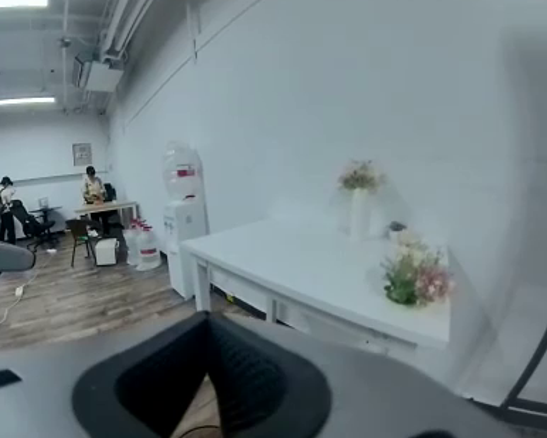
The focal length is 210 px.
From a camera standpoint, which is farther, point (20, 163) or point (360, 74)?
point (20, 163)

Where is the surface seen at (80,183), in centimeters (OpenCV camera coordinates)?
(-434.8, -78.8, 351.9)

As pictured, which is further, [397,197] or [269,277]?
[397,197]

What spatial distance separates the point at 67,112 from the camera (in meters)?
3.004

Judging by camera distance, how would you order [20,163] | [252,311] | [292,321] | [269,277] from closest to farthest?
[269,277], [292,321], [252,311], [20,163]

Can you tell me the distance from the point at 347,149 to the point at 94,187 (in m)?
4.206

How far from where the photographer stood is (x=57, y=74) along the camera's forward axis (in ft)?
6.735

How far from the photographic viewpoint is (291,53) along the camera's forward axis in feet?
3.222

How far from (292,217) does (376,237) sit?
0.453 meters

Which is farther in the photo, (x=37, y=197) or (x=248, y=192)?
(x=37, y=197)

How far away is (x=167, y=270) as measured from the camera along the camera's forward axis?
87.42 inches

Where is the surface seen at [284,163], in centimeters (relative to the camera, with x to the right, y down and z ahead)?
(6.5, -30.2, 116.8)

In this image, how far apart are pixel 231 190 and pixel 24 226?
13.729ft

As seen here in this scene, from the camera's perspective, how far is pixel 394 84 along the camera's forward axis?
756mm

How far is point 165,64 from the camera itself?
1.779 m

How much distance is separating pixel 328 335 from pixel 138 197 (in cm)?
309.1

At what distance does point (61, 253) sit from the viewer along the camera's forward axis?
2.374 m

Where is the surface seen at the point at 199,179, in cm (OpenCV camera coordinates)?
(-61.7, -33.6, 169.2)

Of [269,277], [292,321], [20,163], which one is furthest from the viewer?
[20,163]

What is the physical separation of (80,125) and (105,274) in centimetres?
400.0

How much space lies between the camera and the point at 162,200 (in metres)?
2.271

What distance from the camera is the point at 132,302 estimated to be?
5.053 feet

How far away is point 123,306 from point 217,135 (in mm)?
1644
